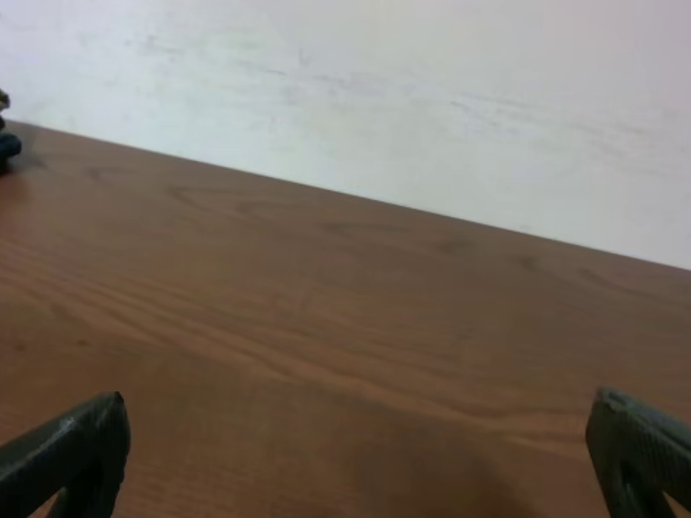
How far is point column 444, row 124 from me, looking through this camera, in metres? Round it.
Around 0.56m.

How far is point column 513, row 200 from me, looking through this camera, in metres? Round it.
Around 0.59m.

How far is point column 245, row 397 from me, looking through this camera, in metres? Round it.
Around 0.31m.

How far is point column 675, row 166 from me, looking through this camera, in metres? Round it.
Around 0.52m.

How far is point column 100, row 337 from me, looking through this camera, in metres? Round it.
Around 0.34m.

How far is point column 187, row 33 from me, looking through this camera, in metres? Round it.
Around 0.58m.

